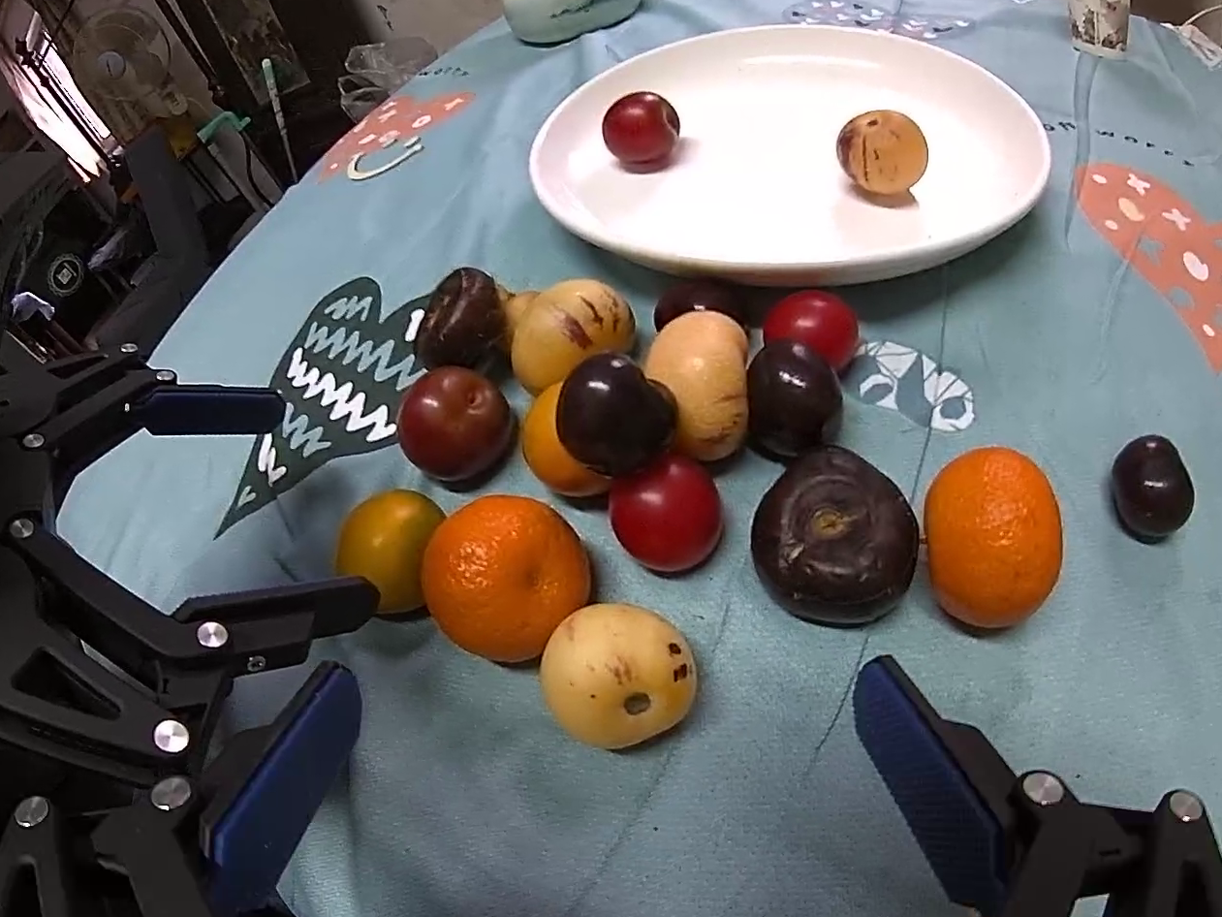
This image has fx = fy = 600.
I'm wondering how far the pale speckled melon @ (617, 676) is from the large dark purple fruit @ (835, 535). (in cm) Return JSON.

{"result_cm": 6.4}

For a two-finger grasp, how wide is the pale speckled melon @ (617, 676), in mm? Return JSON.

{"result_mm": 37}

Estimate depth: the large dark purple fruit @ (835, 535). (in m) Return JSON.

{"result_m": 0.143}

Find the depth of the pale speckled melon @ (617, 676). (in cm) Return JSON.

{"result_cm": 13.2}

